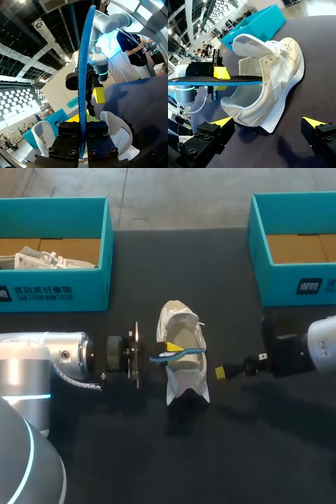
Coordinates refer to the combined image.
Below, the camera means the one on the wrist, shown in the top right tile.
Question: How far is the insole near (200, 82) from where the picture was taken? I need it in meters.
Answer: I'd estimate 0.127 meters.

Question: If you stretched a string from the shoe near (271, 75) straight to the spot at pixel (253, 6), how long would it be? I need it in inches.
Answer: approx 287.0 inches

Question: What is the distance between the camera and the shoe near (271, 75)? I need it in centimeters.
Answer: 16.5 centimeters.

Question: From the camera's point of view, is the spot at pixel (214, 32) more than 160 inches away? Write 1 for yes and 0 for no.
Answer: 1

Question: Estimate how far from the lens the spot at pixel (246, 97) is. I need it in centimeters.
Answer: Somewhere near 19.6 centimeters.

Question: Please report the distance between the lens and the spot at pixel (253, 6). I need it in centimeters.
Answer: Somewhere near 496.7 centimeters.

